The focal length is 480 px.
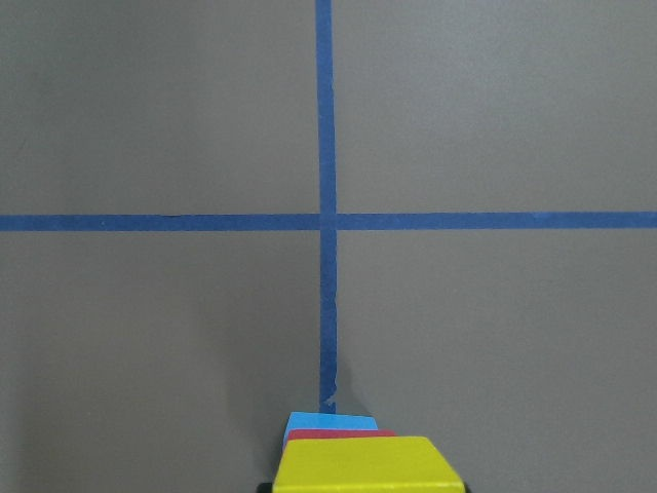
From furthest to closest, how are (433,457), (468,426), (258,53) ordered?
(258,53) > (468,426) > (433,457)

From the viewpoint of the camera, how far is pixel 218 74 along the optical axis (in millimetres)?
295

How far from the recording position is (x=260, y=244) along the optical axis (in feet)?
0.94

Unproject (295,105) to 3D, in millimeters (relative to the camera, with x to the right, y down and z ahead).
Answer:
(-20, -88, 292)

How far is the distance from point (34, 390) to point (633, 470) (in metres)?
0.35

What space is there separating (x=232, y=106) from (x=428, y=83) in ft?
0.40

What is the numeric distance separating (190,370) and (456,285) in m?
0.16

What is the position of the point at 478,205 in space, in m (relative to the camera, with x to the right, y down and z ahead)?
(0.090, -0.025, 0.284)

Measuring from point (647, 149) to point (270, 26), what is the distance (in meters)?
0.24

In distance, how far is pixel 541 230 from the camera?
28.2cm

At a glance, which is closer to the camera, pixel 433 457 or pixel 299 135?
pixel 433 457

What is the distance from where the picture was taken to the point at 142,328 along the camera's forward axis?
0.28 meters

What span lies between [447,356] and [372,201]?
0.332 ft

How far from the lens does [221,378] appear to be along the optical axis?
280 mm

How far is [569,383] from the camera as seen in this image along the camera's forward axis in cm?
27.4

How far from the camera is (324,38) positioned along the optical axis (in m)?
0.29

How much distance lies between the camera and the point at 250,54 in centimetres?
29.5

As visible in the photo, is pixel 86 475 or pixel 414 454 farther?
pixel 86 475

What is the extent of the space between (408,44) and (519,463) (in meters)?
0.26

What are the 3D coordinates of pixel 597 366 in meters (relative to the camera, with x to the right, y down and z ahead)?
(0.156, 0.068, 0.275)

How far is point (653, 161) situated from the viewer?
28.4cm

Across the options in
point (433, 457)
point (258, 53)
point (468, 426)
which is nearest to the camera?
point (433, 457)
